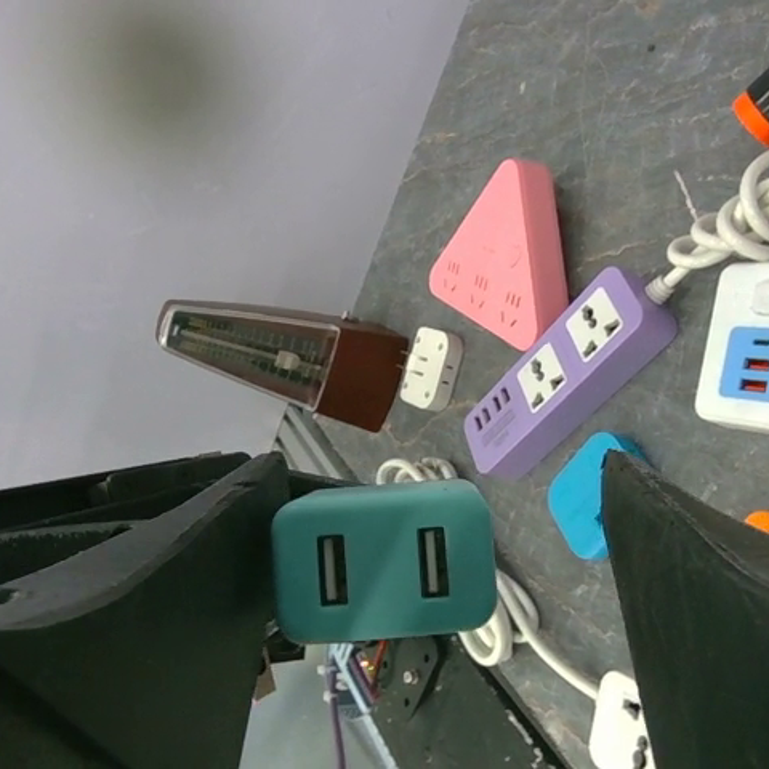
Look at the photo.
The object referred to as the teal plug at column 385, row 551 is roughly 39 mm long.
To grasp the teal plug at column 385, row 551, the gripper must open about 27 mm.
